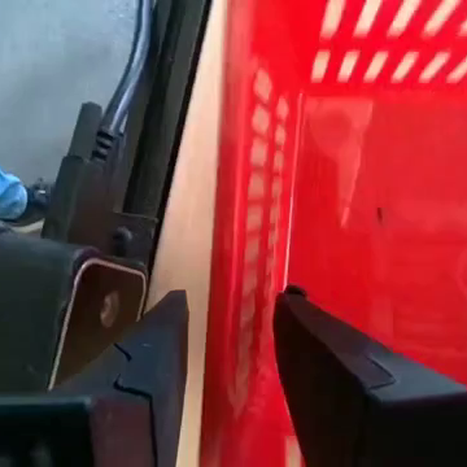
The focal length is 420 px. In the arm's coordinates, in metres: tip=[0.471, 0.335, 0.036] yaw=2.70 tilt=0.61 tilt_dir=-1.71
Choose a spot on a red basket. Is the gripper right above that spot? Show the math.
Red basket: at (409, 180)
Going straight down, the gripper lands at: (233, 306)
Offset right in the picture ≈ 0.057 m
Offset up in the picture ≈ 0.043 m
Picture right, in the arm's axes = (cos(yaw), sin(yaw)) = (cos(2.70), sin(2.70)) = (-0.904, 0.427)
Picture up, in the arm's axes = (-sin(yaw), cos(yaw)) = (-0.427, -0.904)
Move = offset right × picture right + offset up × picture up = 0.057 × (-0.904, 0.427) + 0.043 × (-0.427, -0.904) = (-0.070, -0.015) m
New position = tip + move = (0.471, 0.335) + (-0.070, -0.015) = (0.401, 0.320) m
Distance to move = √((-0.070)² + (-0.015)²) = 0.072 m
Lined up (within 0.02 m)? 0.072 ≥ 0.02, so no
